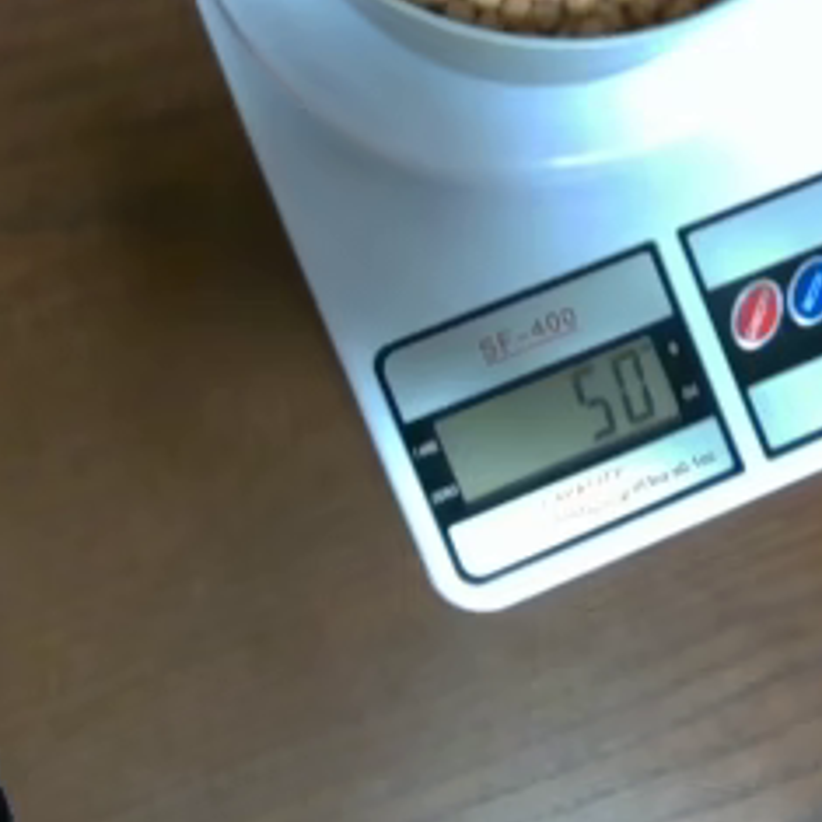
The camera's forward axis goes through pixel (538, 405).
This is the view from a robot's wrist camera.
where is the display relative to the camera? answer as x, y, z in mm, using x forward, y left, z up.
Answer: 250, -10, 0
